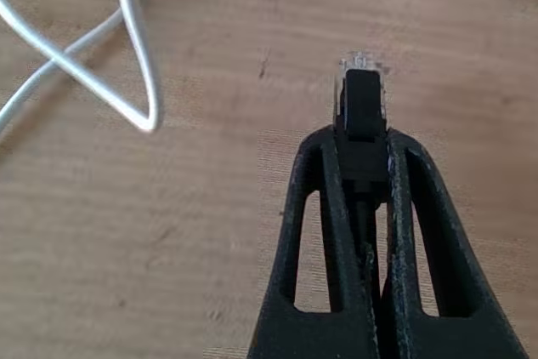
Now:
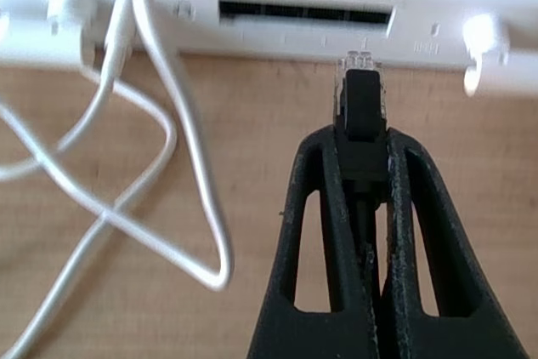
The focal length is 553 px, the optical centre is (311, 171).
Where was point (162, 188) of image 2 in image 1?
[116, 45]
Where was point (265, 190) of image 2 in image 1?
[224, 57]
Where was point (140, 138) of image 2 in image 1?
out of view
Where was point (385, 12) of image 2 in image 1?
out of view
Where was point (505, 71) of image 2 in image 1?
out of view
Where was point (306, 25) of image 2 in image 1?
out of view
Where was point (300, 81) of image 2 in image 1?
out of view
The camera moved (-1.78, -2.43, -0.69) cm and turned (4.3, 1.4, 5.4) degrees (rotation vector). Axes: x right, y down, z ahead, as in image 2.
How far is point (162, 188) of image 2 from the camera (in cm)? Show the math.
Match in image 1: (116, 45)
Lens distortion: small
Corrected for the turn = (116, 45) rotated by (-4.3, -1.4, -5.4) degrees = (94, 106)
Shift in y = 106 - 188 = -82 px
Pixels from centre = 106 - 171 = -65 px
Depth = (focal length × move down - pixels from centre × move ahead) / shift = (553 × (-2.43) - (-65) × (-0.69)) / (-82) = (-1343.79 - 44.85) / (-82) = -1388.64 / (-82) = 16.9 cm
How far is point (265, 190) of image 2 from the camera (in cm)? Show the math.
Match in image 1: (224, 57)
Lens distortion: small
Corrected for the turn = (224, 57) rotated by (-4.3, -1.4, -5.4) degrees = (203, 108)
Shift in y = 108 - 190 = -82 px
Pixels from centre = 108 - 171 = -63 px
Depth = (focal length × move down - pixels from centre × move ahead) / shift = (553 × (-2.43) - (-63) × (-0.69)) / (-82) = (-1343.79 - 43.47) / (-82) = -1387.26 / (-82) = 16.9 cm
